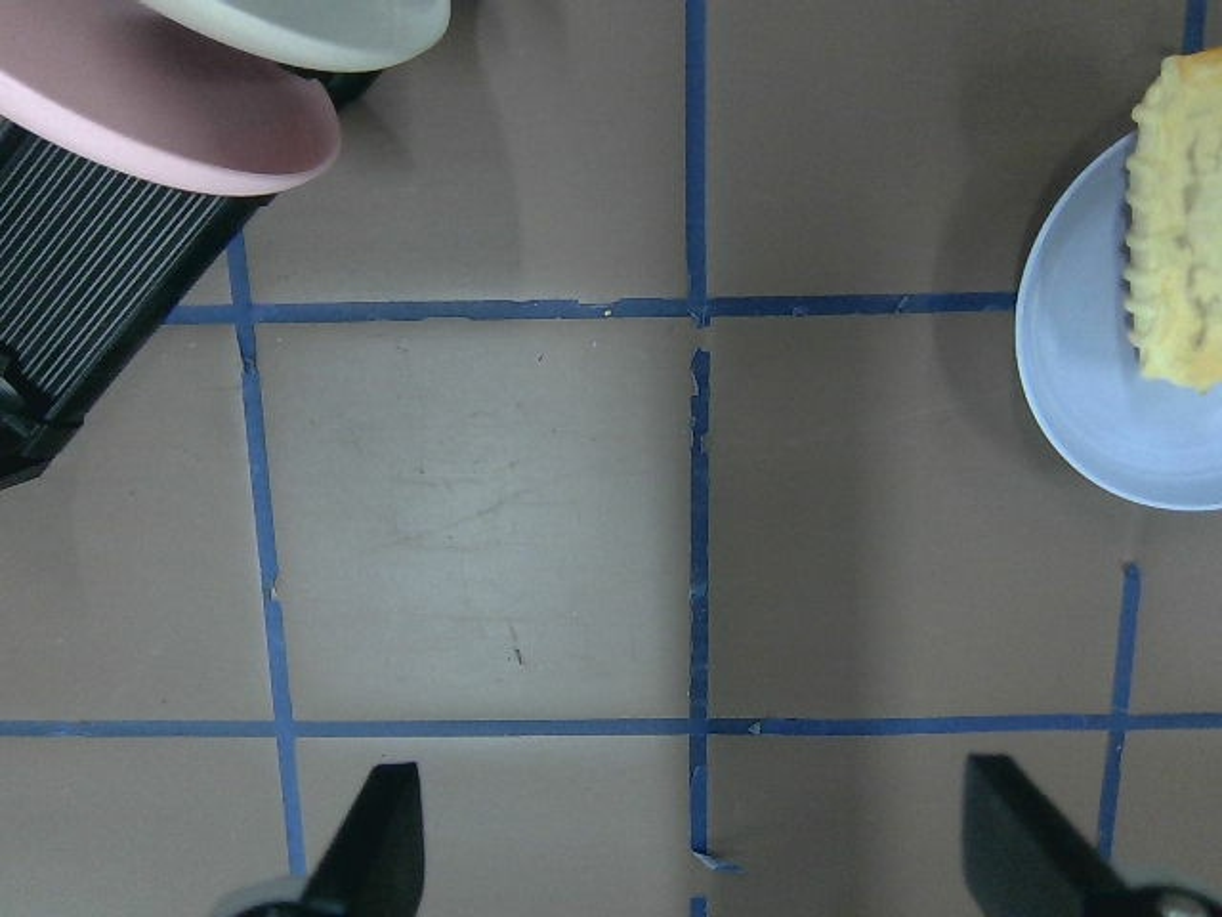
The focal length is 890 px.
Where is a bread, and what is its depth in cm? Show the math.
Position in the image: (1173, 276)
Endpoints: (1173, 58), (1173, 381)
Size in the image = 381 − 58 = 323 px
True size ≈ 14.6 cm
Depth = focal length × true size / size in the image = 890 × 14.6 / 323 = 40.2 cm
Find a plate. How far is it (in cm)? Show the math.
Position in the image: (1142, 438)
Endpoints: (1058, 202), (1163, 507)
Size in the image = √((1163 − 1058)² + (507 − 202)²) = 323 px
True size ≈ 16.7 cm
Depth = focal length × true size / size in the image = 890 × 16.7 / 323 = 46.0 cm
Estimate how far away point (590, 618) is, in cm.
49.8
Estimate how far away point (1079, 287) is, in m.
0.453
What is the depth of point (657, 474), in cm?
48.0
